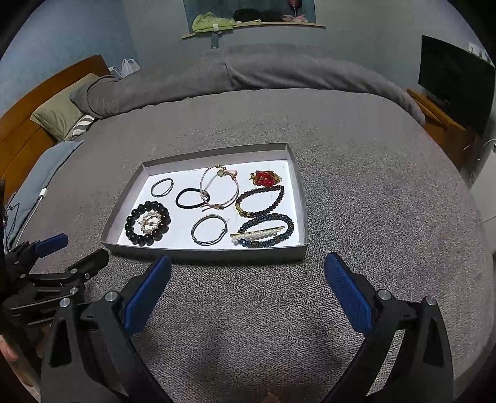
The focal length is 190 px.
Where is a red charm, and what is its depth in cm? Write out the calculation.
Location: (262, 178)
Edges: (250, 178), (281, 178)
Span in the image = 281 - 250 = 31 px
Actual span ≈ 4.9 cm
Distance = focal length · actual span / span in the image = 190 · 4.9 / 31 = 30.0 cm
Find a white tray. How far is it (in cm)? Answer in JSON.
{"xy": [185, 170], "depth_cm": 35.5}
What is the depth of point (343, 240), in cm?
21.2
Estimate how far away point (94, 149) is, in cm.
57.5
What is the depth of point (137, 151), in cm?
46.6
